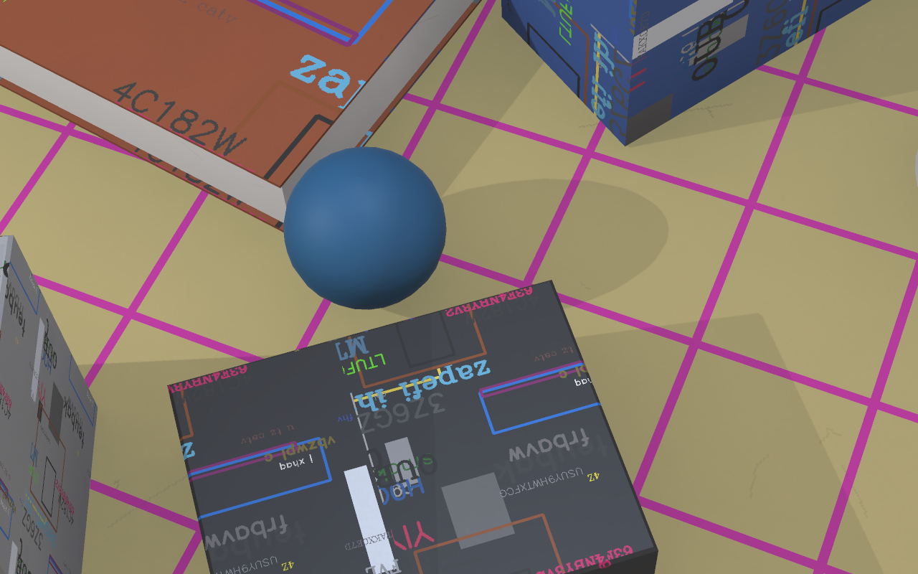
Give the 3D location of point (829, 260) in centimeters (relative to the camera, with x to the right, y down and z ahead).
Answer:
(9.4, -0.7, 40.5)

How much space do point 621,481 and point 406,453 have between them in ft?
0.154

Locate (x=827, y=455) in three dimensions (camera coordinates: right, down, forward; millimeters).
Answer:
(87, 40, 376)

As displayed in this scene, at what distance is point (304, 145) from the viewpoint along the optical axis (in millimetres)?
403

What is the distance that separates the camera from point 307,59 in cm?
41.8

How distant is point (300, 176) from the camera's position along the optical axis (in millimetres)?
407

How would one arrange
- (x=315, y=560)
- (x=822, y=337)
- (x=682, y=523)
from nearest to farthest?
(x=315, y=560)
(x=682, y=523)
(x=822, y=337)

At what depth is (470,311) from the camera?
1.204 ft

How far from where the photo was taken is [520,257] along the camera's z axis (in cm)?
40.9

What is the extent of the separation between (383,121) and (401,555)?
0.464 ft

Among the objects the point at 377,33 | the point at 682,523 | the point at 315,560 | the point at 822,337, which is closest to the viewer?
the point at 315,560

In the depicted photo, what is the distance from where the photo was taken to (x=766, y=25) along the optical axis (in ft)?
1.390

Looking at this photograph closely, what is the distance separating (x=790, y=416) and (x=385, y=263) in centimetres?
10.3

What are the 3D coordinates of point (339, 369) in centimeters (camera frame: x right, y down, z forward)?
(-2.7, 1.9, 36.0)

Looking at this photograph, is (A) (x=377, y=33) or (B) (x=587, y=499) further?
(A) (x=377, y=33)

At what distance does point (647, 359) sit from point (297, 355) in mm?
88

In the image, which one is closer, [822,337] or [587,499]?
[587,499]

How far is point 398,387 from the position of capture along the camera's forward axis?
35.7 cm

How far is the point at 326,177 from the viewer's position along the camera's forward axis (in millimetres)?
377

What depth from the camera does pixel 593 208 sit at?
1.366 feet

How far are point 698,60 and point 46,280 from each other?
0.584 ft

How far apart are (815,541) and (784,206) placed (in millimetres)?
93
